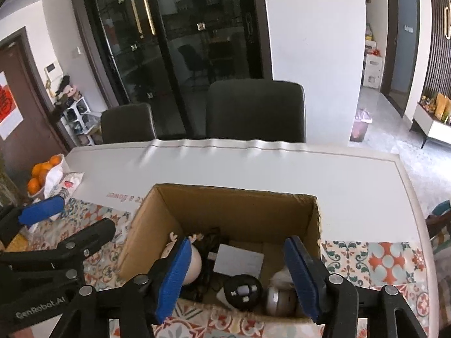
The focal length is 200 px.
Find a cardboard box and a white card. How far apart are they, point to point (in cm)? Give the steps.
Cardboard box: pixel (257, 221), depth ≈ 29.8 cm
White card: pixel (233, 261), depth ≈ 31.0 cm
Difference in the image plane ≈ 7.6 cm
Depth difference = 31.0 − 29.8 = 1.2 cm
Total distance = √(difference in the image plane² + depth difference²) = √(7.6² + 1.2²) = 7.7 cm
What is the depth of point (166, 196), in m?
0.301
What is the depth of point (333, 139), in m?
1.395
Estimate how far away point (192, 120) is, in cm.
168.4
